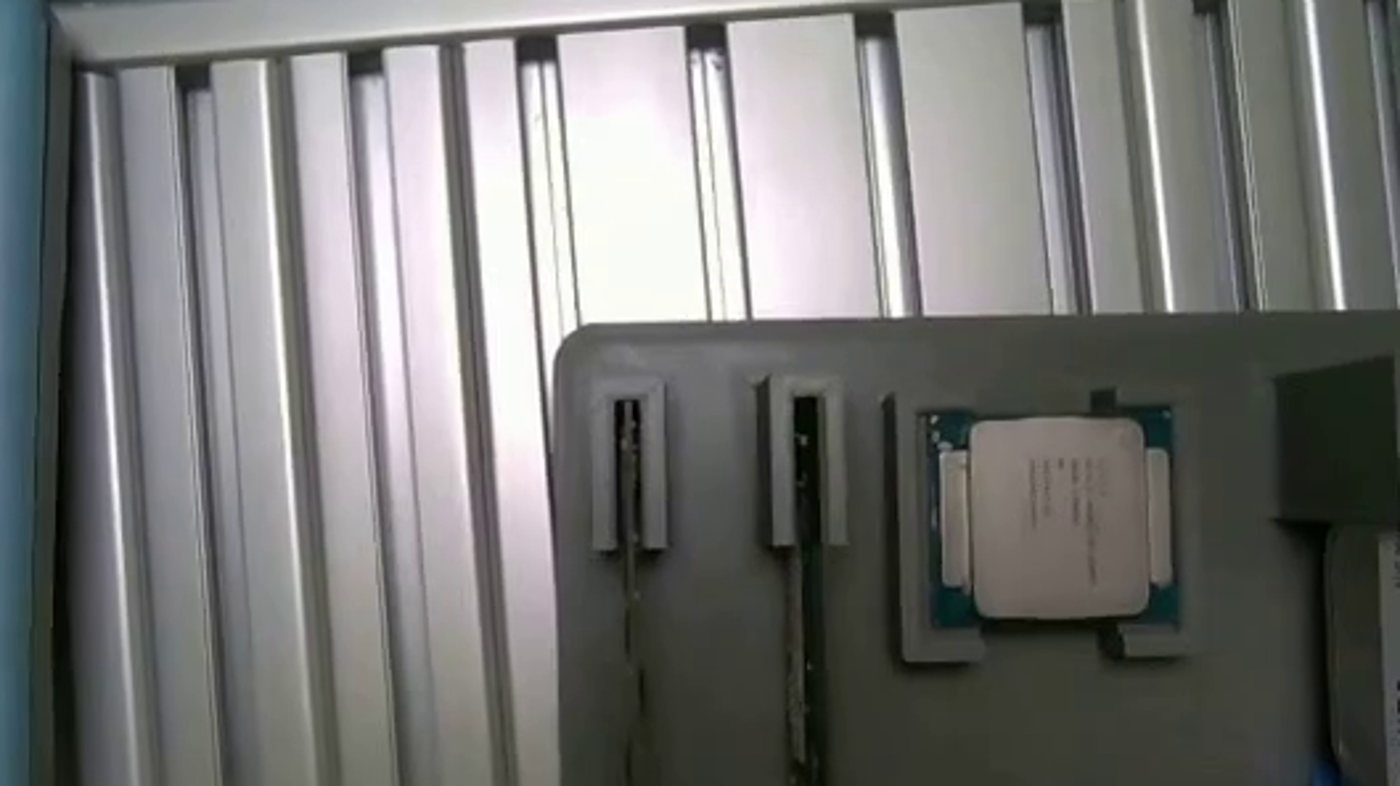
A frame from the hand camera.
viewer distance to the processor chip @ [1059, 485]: 21.7 centimetres
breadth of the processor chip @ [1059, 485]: 3.9 centimetres
